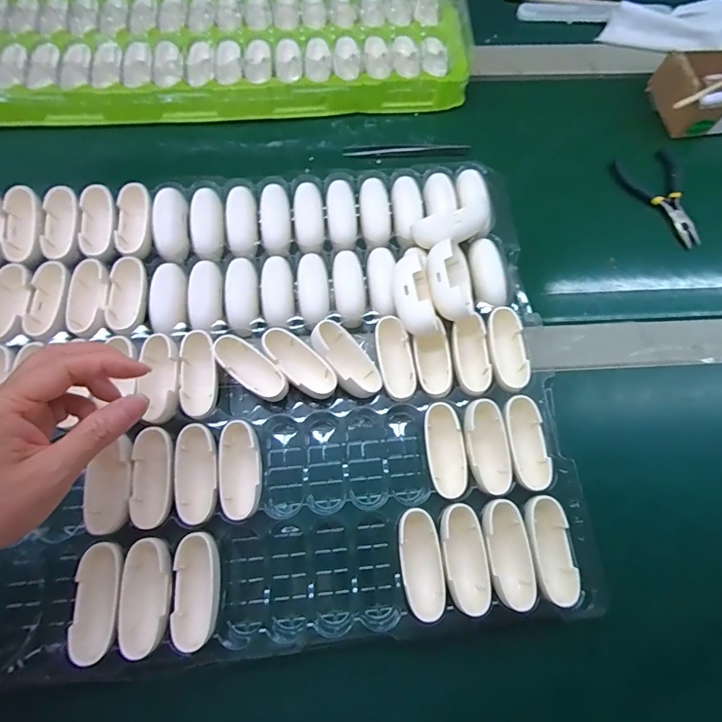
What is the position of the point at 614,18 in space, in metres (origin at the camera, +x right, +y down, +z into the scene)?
(0.295, -0.399, 0.500)

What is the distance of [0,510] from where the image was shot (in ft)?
0.697

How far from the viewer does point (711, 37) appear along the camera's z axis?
487 mm

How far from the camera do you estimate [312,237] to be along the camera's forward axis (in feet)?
1.293

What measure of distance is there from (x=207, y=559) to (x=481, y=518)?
0.645 feet

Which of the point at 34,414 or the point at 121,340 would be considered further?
the point at 121,340

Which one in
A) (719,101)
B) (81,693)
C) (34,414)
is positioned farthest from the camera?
(719,101)

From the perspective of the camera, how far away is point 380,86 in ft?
1.434

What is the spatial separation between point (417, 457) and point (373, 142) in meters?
0.358

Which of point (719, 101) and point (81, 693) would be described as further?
point (719, 101)

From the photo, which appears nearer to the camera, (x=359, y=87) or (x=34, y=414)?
(x=34, y=414)

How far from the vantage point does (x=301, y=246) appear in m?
0.389

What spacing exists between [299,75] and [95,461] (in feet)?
1.362

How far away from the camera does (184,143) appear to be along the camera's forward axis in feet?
1.616

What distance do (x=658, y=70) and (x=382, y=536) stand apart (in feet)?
1.853

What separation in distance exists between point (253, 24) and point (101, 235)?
296 mm

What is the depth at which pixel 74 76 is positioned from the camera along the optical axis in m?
0.438

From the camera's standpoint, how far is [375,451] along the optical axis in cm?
34.5

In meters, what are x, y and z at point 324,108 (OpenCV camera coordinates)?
(-0.039, -0.268, 0.456)

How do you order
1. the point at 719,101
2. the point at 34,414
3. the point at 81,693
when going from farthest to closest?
1. the point at 719,101
2. the point at 81,693
3. the point at 34,414

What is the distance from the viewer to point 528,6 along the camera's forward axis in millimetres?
514

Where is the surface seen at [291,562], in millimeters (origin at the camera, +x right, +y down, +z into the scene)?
(-51, 148, 315)

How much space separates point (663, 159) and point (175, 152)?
541mm
